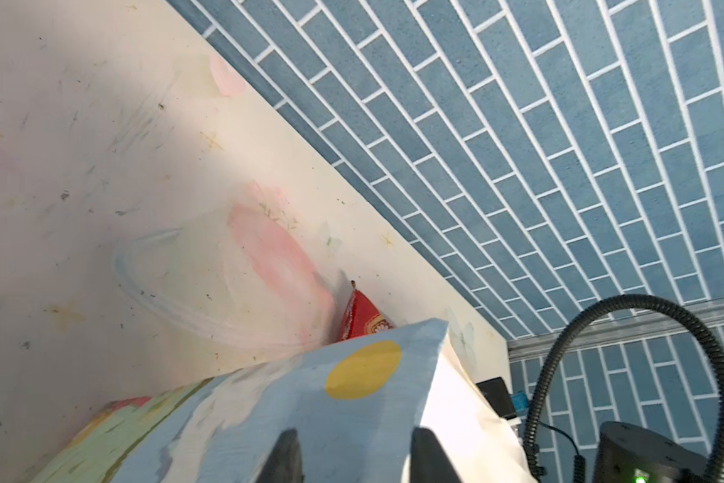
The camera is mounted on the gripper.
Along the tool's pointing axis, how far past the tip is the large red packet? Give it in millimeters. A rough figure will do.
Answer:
The large red packet is 322 mm ahead.
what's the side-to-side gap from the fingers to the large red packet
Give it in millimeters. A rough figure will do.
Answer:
Around 10 mm to the right.
